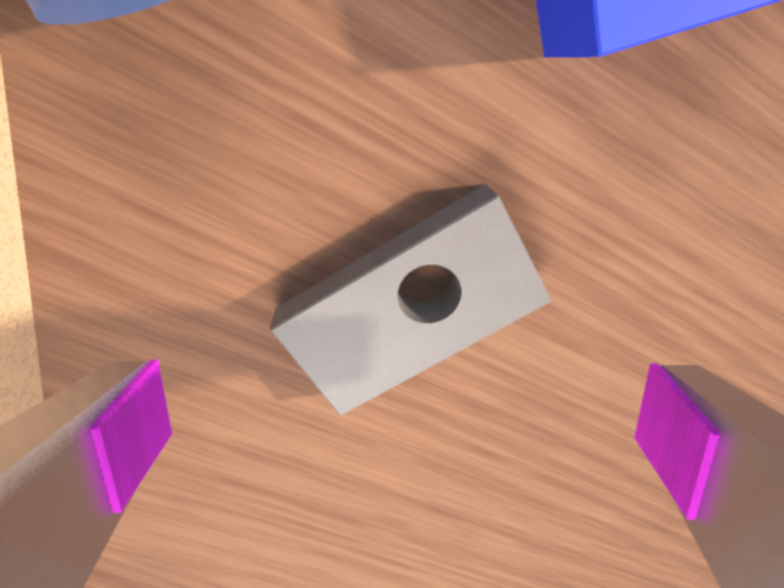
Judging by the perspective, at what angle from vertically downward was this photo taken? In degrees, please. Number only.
25
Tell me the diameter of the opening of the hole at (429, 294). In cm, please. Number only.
1.6
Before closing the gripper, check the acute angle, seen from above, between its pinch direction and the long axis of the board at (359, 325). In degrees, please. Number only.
30
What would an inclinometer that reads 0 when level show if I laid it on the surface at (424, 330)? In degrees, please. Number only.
1
